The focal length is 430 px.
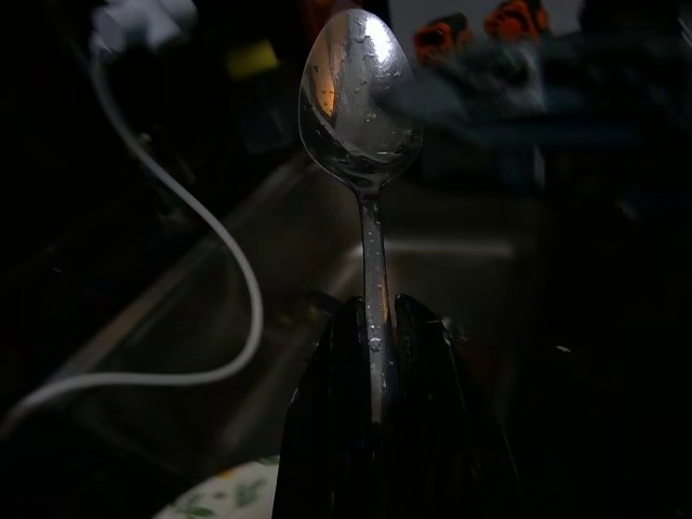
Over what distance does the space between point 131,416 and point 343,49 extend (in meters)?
0.387

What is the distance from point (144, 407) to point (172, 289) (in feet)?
0.423

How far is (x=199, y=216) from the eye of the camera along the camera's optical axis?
533 millimetres

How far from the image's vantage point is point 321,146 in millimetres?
135

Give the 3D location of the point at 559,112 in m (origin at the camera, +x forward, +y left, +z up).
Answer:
(0.113, -0.057, 0.040)

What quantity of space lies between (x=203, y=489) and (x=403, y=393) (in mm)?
191

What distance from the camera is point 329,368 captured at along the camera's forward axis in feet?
0.259

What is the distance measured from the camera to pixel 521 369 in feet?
0.776

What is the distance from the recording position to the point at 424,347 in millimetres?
81

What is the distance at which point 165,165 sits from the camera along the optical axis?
0.495 meters

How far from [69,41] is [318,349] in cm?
49.8

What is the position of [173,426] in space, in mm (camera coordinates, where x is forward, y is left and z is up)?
(439, 175, -166)

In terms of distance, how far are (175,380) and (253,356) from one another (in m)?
0.126

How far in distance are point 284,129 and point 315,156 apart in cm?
58.1

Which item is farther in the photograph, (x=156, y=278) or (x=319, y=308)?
(x=319, y=308)

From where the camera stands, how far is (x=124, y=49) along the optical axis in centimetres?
32.9

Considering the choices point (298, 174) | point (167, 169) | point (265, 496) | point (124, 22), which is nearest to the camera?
point (265, 496)

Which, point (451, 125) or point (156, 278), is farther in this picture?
point (156, 278)

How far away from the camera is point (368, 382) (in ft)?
0.260

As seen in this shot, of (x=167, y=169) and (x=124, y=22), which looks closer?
(x=124, y=22)

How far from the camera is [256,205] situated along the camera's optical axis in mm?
583

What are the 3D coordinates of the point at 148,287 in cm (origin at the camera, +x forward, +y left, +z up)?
(47.3, 21.6, -2.6)

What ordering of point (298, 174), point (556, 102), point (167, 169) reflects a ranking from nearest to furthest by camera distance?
point (556, 102) → point (167, 169) → point (298, 174)
